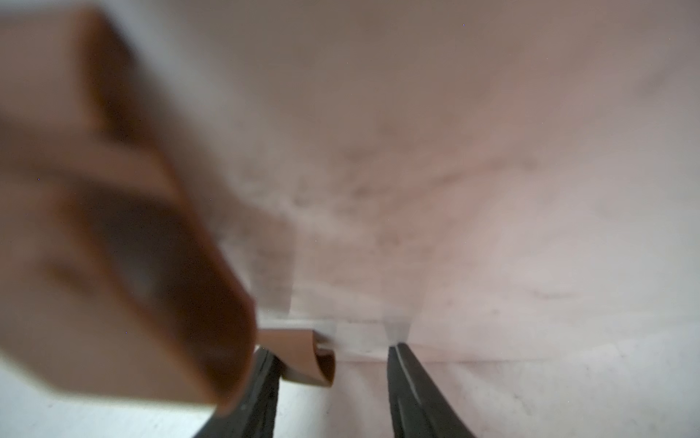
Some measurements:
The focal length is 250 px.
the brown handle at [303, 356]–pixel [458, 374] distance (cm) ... 8
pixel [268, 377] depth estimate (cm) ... 8
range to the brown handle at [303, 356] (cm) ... 8
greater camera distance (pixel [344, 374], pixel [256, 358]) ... pixel [344, 374]
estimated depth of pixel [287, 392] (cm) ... 12
